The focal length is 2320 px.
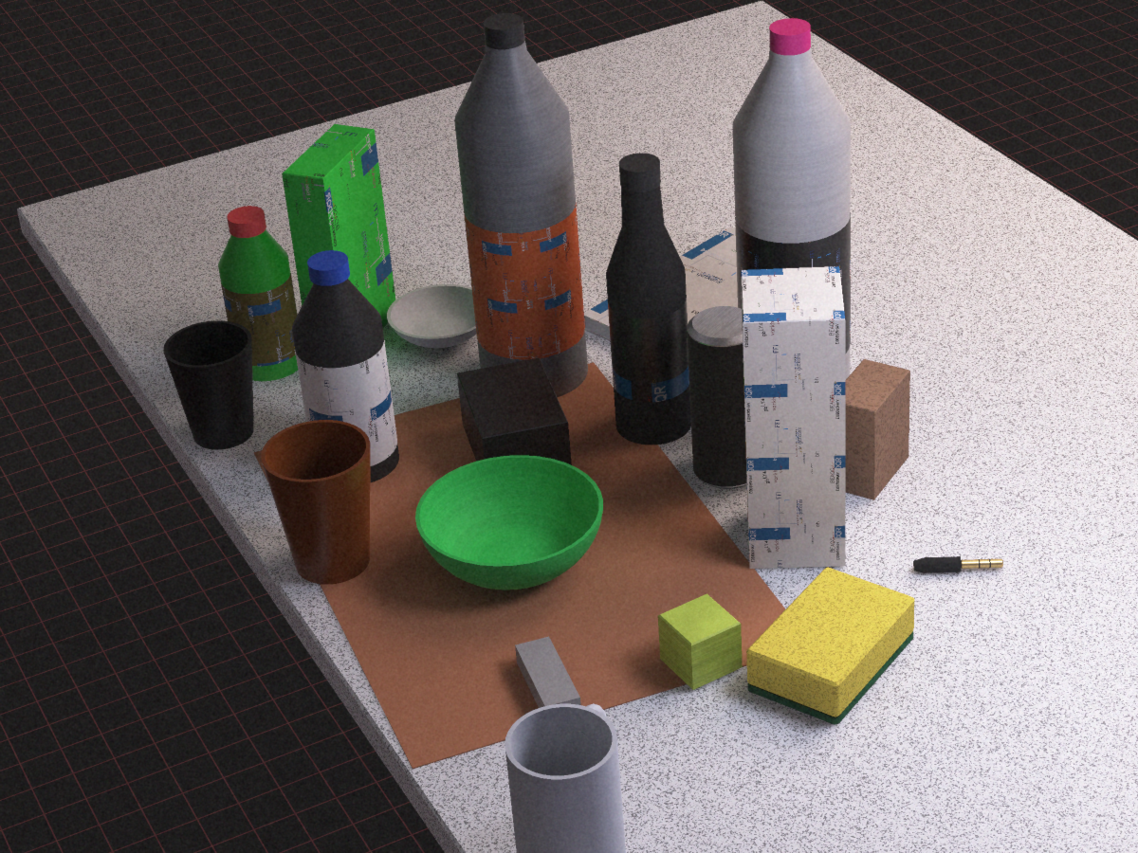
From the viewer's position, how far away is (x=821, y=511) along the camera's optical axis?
1.635 meters

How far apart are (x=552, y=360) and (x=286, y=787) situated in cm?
84.1

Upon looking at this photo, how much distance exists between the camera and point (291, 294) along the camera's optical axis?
6.243 feet

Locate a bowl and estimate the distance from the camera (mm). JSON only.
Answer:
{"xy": [434, 316], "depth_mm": 1983}

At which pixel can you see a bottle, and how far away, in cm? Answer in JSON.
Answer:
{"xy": [521, 211], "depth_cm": 177.2}

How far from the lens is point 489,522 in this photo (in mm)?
1720

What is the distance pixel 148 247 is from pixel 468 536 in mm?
577

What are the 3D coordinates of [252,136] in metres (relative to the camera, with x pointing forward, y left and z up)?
(3.826, 0.521, 0.479)

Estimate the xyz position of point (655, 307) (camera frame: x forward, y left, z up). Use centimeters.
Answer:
(173.7, -6.5, 8.9)

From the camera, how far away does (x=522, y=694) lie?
5.147 feet

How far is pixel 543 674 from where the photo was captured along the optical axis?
156.0 centimetres

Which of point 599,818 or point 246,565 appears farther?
point 246,565

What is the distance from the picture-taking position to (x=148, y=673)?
268.2 cm

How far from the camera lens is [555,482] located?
1.717m

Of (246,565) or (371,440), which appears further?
(246,565)

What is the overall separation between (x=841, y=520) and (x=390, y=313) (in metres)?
0.494

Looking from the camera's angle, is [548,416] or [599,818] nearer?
[599,818]

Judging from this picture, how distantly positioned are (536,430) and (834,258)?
0.857 feet

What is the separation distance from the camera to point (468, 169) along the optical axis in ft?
5.812
